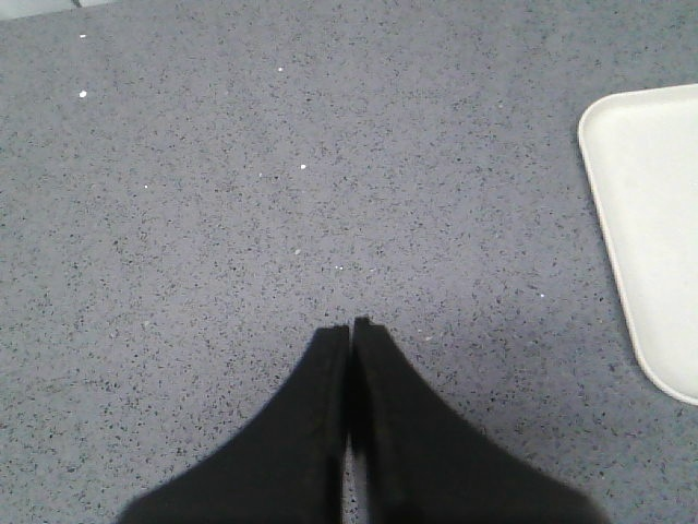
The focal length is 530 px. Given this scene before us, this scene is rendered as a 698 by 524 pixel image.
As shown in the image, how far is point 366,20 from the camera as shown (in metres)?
0.488

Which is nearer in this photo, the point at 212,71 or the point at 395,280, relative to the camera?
the point at 395,280

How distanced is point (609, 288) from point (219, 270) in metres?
0.270

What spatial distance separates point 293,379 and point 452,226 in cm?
30.5

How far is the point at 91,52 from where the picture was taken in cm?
52.7

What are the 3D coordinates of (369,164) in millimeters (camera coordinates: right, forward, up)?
(15, 421, 58)

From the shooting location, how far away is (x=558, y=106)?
41.5cm

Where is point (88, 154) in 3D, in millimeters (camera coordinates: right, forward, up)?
(-228, 470, 73)

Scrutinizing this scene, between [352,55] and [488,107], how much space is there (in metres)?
0.130

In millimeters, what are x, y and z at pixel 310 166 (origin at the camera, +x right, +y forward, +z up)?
(-32, 428, 57)

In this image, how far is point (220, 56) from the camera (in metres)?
0.497

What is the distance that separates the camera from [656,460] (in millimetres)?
304

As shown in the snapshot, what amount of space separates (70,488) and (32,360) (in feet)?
0.325

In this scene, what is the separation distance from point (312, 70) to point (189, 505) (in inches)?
17.67

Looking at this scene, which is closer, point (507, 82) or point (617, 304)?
point (617, 304)

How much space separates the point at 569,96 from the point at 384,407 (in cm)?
39.6

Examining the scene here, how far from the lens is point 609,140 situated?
0.393m

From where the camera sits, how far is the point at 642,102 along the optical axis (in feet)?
1.300

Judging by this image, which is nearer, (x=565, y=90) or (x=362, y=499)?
(x=362, y=499)

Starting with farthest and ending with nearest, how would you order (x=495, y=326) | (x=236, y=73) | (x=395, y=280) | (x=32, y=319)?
(x=236, y=73)
(x=32, y=319)
(x=395, y=280)
(x=495, y=326)

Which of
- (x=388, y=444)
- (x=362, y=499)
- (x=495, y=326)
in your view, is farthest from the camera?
(x=495, y=326)

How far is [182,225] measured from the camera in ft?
1.387

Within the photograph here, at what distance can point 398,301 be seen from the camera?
36.8cm
